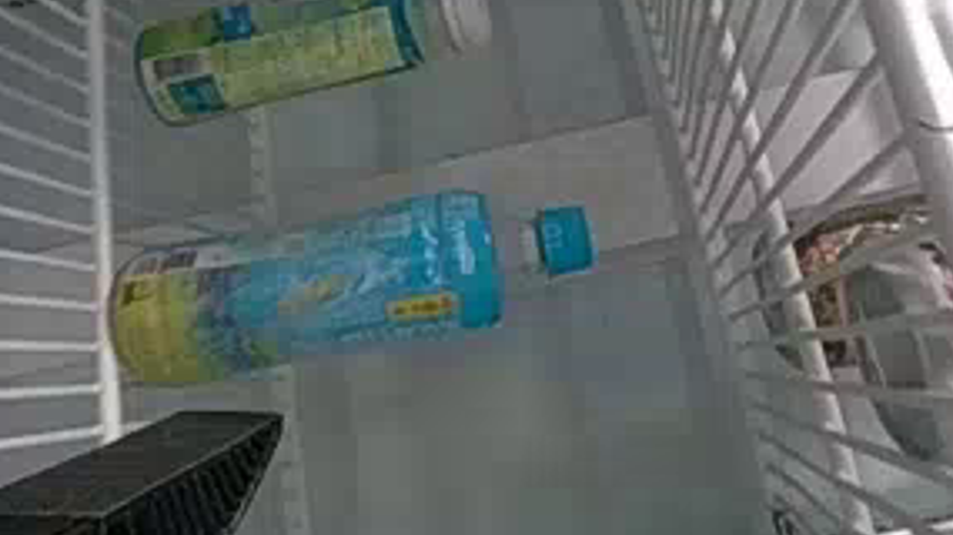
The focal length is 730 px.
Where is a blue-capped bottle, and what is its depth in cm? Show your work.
Position in the image: (229, 305)
Opposite edges: (110, 328), (590, 237)
Apparent size = √((590 - 110)² + (328 - 237)²) = 489 px
True size ≈ 20.5 cm
Depth = focal length · true size / apparent size = 730 · 20.5 / 489 = 30.6 cm
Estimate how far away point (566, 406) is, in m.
0.465
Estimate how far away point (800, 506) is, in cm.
37.3
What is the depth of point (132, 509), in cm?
12.1
